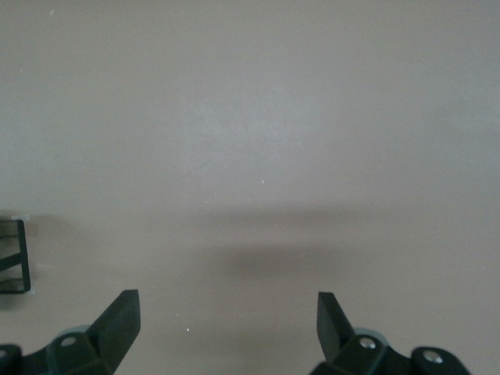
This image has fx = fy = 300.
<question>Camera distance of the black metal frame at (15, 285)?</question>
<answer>21.1 in.</answer>
